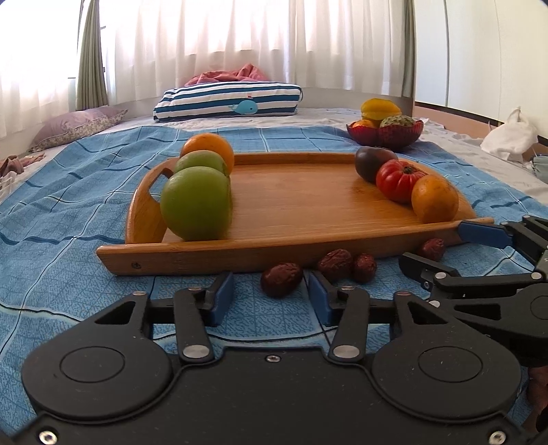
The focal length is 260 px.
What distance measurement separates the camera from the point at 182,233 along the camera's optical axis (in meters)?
0.180

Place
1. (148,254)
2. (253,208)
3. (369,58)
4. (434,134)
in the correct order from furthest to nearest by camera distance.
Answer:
(369,58) → (434,134) → (253,208) → (148,254)

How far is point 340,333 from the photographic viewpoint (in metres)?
0.069

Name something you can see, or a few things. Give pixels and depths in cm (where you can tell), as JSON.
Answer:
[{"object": "red bowl", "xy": [385, 133], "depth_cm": 55.9}, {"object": "dark tomato", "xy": [373, 162], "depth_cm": 31.1}, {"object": "striped whale cushion", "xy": [226, 102], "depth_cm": 108.0}, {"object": "orange fruit", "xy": [434, 198], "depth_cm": 20.7}, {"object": "red tomato", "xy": [399, 179], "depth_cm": 26.2}, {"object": "white bag", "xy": [511, 137]}]

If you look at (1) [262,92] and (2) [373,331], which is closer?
(2) [373,331]

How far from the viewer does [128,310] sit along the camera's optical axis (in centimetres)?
8.1

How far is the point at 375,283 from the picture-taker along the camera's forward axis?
0.169 m

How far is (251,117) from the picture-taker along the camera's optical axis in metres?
1.066

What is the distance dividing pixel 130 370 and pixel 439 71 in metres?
1.735

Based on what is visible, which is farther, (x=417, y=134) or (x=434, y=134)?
(x=434, y=134)

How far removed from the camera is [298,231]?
221 mm

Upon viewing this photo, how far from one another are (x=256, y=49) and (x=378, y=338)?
1800 millimetres

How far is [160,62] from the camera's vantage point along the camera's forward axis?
1369mm

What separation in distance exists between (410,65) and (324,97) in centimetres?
73.5

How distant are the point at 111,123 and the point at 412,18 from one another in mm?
2213

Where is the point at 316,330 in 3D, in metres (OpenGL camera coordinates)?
(0.024, -0.065, -0.133)

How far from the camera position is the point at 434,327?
62 mm

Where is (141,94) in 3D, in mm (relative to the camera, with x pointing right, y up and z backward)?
(-910, 832, -1448)
